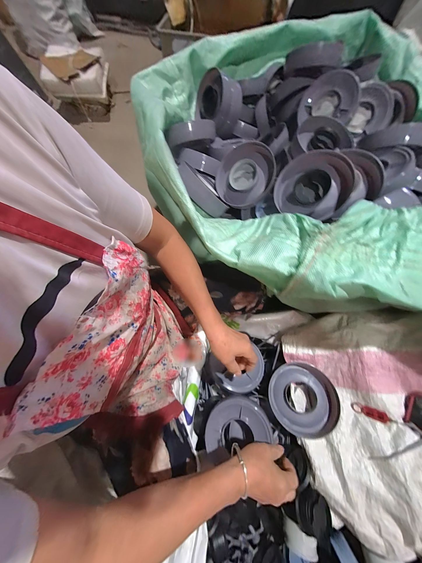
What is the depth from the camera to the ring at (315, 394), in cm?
45.9
